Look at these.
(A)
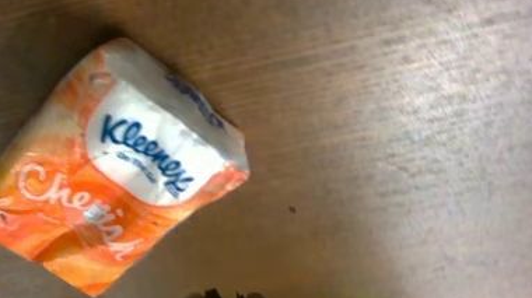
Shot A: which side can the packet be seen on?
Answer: left
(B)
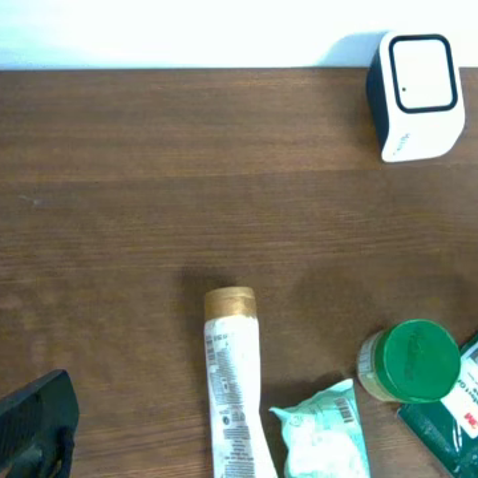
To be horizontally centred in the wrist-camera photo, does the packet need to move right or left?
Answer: left
